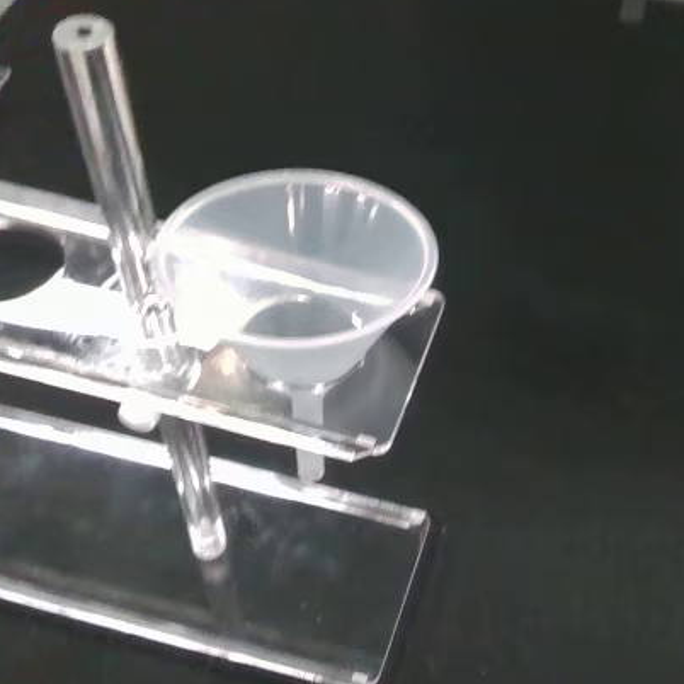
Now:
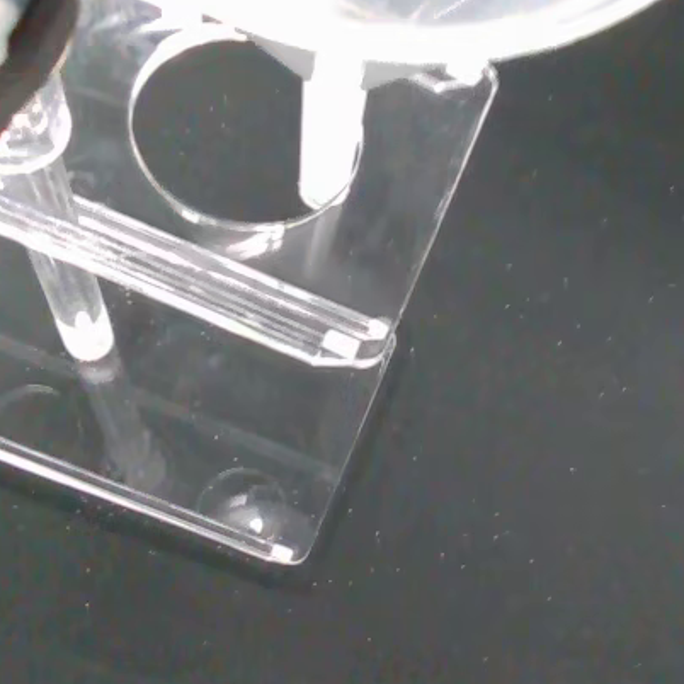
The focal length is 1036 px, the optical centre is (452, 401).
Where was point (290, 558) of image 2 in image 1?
[365, 682]
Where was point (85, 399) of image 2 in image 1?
[206, 587]
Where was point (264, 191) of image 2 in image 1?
hidden
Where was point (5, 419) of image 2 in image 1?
[151, 607]
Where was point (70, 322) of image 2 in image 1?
[196, 523]
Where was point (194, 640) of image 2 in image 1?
out of view
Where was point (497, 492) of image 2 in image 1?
[521, 624]
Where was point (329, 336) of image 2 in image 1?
[360, 435]
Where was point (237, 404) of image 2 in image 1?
[316, 578]
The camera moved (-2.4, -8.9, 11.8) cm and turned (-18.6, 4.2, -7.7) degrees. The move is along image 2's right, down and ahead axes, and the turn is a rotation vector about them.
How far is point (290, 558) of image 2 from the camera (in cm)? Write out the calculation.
In image 1: (365, 682)
Lens distortion: small
Without the rotation = (365, 682) rotated by (18.6, -4.2, 7.7) degrees = (278, 322)
Disparity in y = 322 − 558 = -236 px
Pixels from centre = 322 − 401 = -79 px
Depth = (focal length × move down − pixels from centre × move ahead) ÷ disparity = (1036 × (-8.9) − (-79) × 11.8) ÷ (-236) = (-9220.4 − (-932.2)) ÷ (-236) = -8288.2 ÷ (-236) = 35.1 cm
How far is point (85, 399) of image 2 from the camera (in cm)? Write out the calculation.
In image 1: (206, 587)
Lens distortion: small
Without the rotation = (206, 587) rotated by (18.6, -4.2, 7.7) degrees = (123, 208)
Disparity in y = 208 − 399 = -191 px
Pixels from centre = 208 − 401 = -193 px
Depth = (focal length × move down − pixels from centre × move ahead) ÷ disparity = (1036 × (-8.9) − (-193) × 11.8) ÷ (-191) = (-9220.4 − (-2277.4)) ÷ (-191) = -6943 ÷ (-191) = 36.4 cm
